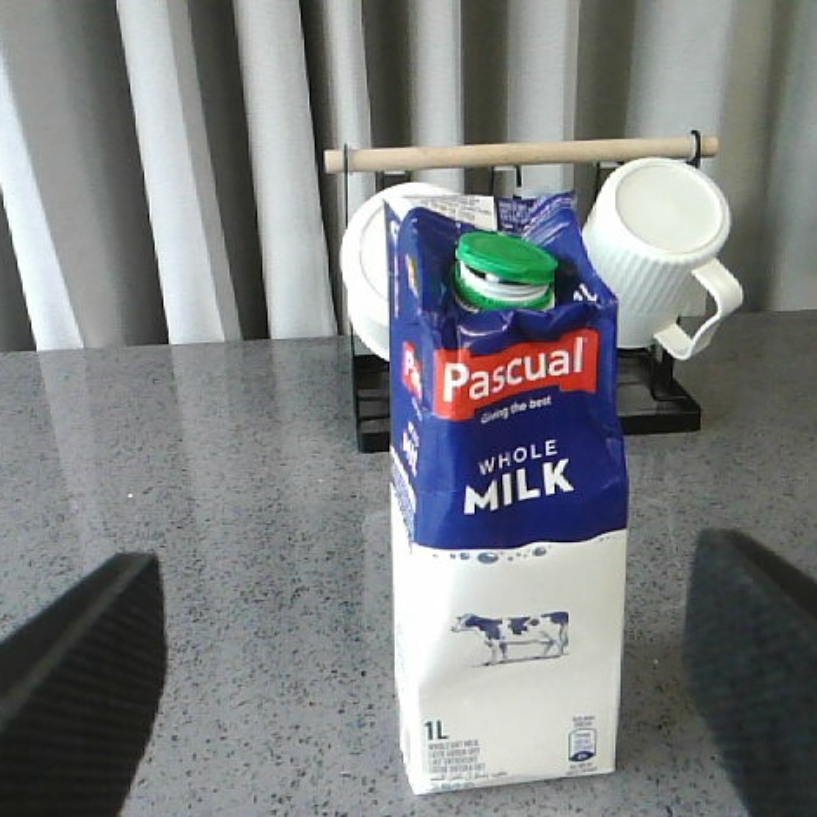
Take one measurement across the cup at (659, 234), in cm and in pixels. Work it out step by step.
Real span ≈ 11.8 cm
Edges: (635, 160), (698, 350)
Apparent span = √((698 − 635)² + (350 − 160)²) = 200 px
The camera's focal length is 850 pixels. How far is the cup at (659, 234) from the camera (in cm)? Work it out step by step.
Distance = focal length × real span ÷ apparent span = 850 × 11.8 ÷ 200 = 50.1 cm
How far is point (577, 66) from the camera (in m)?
0.663
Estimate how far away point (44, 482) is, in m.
0.512
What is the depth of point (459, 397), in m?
0.237
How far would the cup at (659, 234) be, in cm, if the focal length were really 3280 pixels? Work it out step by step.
Distance = focal length × real span ÷ apparent span = 3280 × 11.8 ÷ 200 = 193.5 cm
